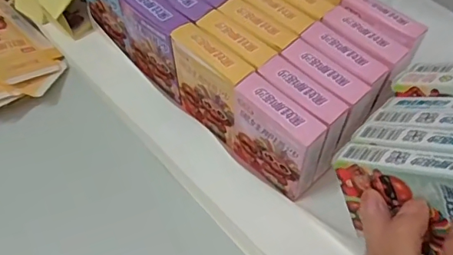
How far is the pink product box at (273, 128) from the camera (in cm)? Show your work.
Edge pixels: (234, 106), (316, 169)
Physical size: about 7.5 cm
Apparent size = sqrt((316 - 234)^2 + (169 - 106)^2) = 103 px
Focal length: about 470 px
Distance from the camera = focal length * physical size / apparent size = 470 * 7.5 / 103 = 34.2 cm
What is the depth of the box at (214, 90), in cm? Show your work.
Edge pixels: (188, 23), (226, 143)
Physical size: about 9.9 cm
Apparent size = sqrt((226 - 188)^2 + (143 - 23)^2) = 126 px
Distance from the camera = focal length * physical size / apparent size = 470 * 9.9 / 126 = 36.9 cm
